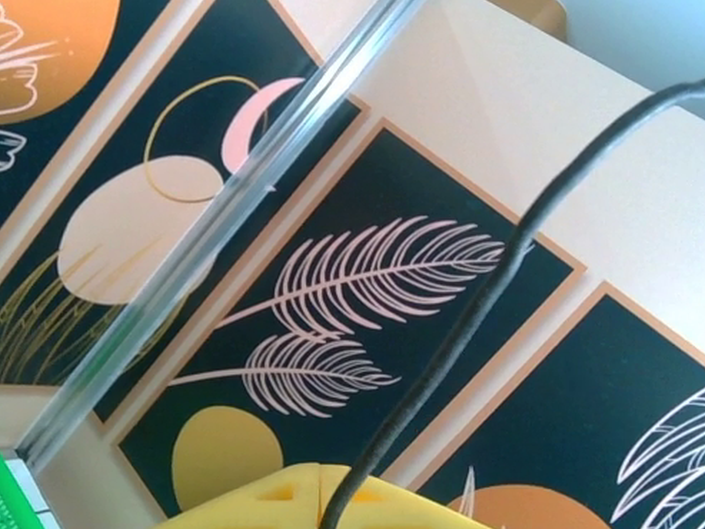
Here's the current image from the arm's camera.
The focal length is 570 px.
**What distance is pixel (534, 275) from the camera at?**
About 67.1 cm

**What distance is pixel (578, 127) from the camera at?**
About 69.0 cm

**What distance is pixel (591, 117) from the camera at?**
About 68.7 cm

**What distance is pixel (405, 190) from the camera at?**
About 74.7 cm

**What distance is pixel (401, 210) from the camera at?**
About 74.4 cm

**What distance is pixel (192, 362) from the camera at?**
About 81.0 cm

